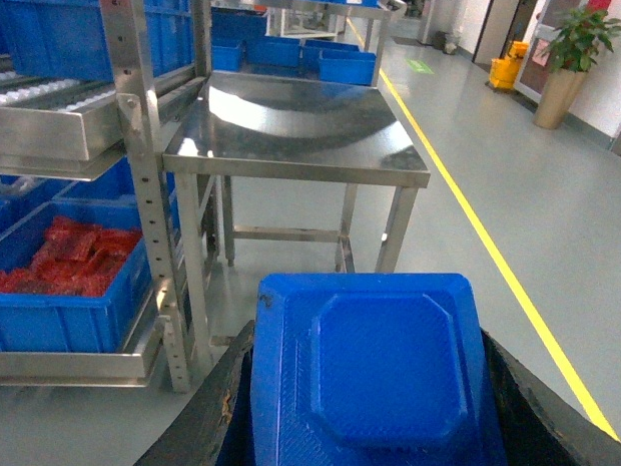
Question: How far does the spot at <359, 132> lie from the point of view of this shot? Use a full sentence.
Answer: Along the camera's viewing axis, the spot at <359, 132> is 39.4 inches out.

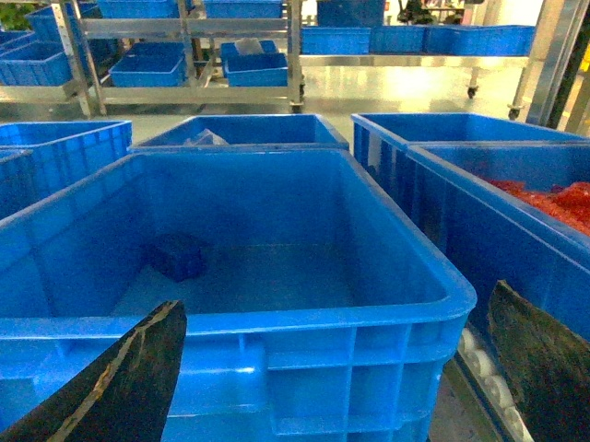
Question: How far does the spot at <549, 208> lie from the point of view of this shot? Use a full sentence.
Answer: Along the camera's viewing axis, the spot at <549, 208> is 18.9 inches out.

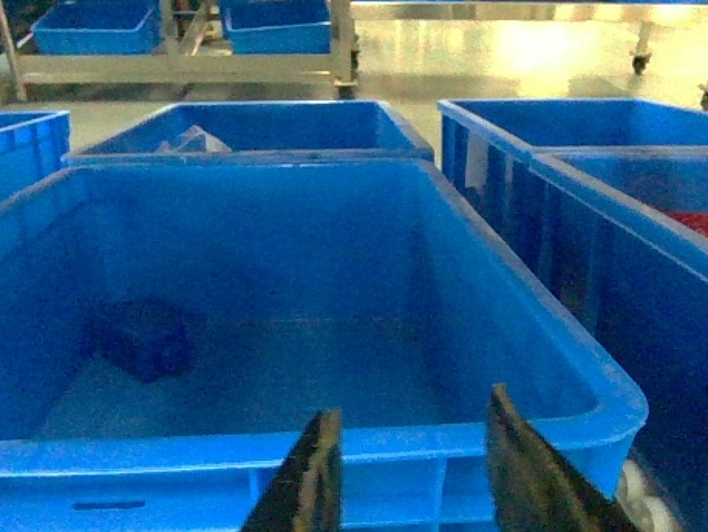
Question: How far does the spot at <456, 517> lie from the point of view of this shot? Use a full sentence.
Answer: Along the camera's viewing axis, the spot at <456, 517> is 7.0 inches out.

